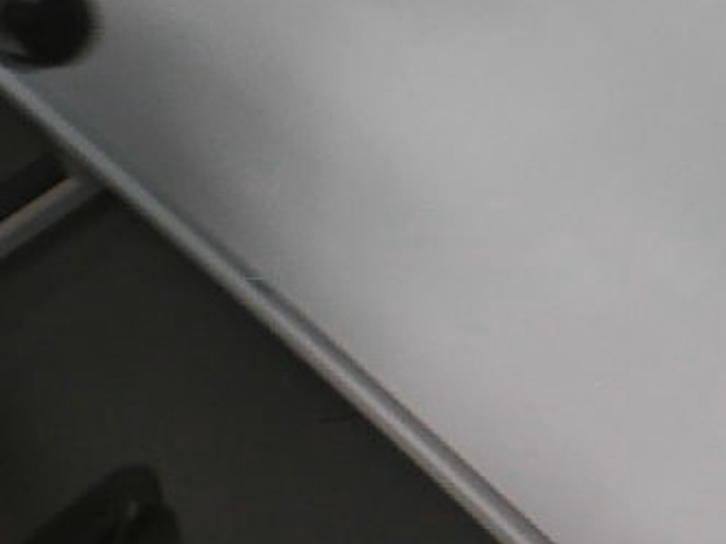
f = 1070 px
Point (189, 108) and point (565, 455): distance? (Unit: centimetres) around 22.4 cm
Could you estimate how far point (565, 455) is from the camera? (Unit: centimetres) around 39.5 cm
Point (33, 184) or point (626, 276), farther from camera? point (33, 184)
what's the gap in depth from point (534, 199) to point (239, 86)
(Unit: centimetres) around 8.2 cm
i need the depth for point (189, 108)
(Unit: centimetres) around 48.5 cm
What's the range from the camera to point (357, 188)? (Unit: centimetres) around 43.3 cm
